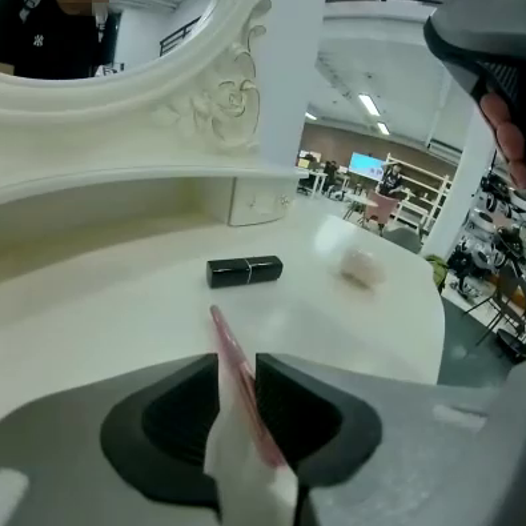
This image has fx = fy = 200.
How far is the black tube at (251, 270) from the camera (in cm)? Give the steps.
True span: about 7.3 cm
Edges: (206, 275), (282, 268)
Apparent span = sqrt((282 - 206)^2 + (275 - 268)^2) = 76 px
Distance from the camera = focal length * true span / apparent span = 200 * 7.3 / 76 = 19.2 cm
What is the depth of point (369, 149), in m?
3.51
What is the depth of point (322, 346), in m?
0.14
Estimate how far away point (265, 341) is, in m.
0.14
